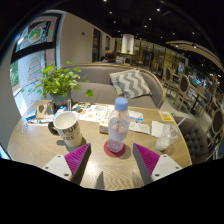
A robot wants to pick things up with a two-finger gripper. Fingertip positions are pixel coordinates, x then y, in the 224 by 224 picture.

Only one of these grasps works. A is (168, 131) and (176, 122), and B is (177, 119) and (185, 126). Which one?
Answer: B

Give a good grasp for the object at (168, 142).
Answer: [[174, 120], [184, 128]]

